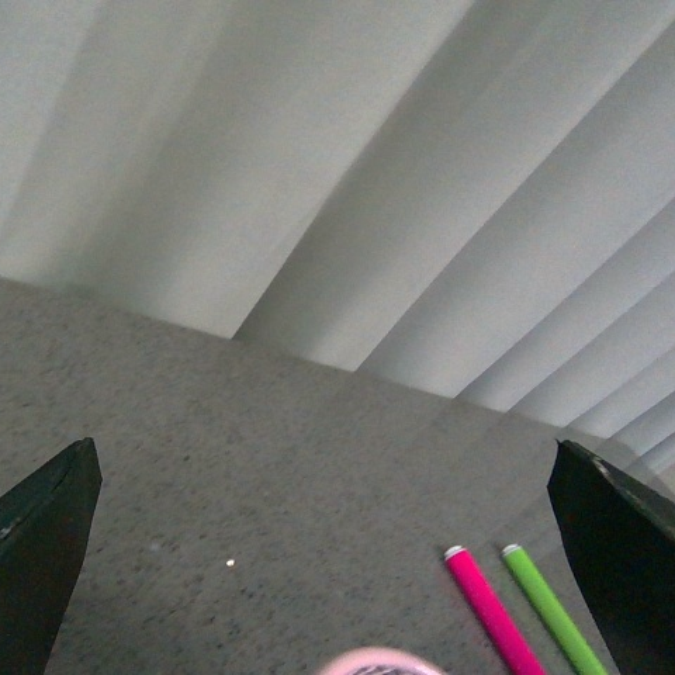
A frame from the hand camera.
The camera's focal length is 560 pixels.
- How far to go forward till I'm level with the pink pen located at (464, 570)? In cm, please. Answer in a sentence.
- The forward offset of the pink pen located at (464, 570) from the gripper's fingertips along the approach axis is 17.1 cm.
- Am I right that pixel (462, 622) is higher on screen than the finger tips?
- No.
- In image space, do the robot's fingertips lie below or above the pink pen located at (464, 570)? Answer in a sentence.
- In the photo, the robot's fingertips are above the pink pen located at (464, 570).
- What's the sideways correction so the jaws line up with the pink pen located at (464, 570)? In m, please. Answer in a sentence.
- The sideways correction needed to align the end effector with the pink pen located at (464, 570) is 0.122 m to the right.
